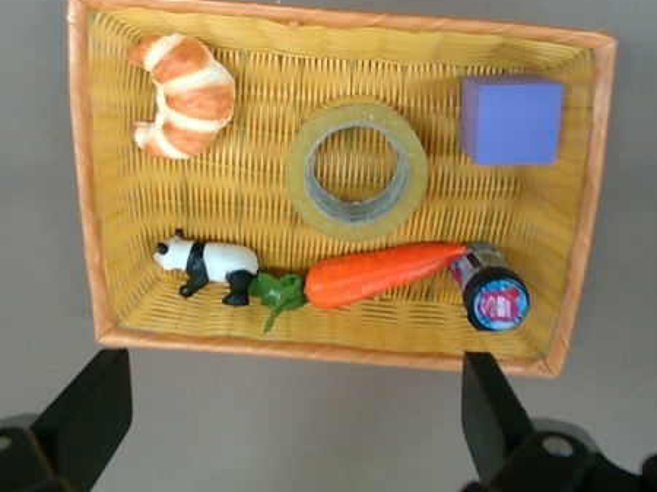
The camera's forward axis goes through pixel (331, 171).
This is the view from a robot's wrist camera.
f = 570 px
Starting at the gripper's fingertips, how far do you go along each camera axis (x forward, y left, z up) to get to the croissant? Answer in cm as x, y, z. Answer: [26.2, 9.2, 12.3]
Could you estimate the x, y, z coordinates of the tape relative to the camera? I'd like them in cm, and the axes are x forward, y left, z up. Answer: [45.7, -0.9, -3.9]
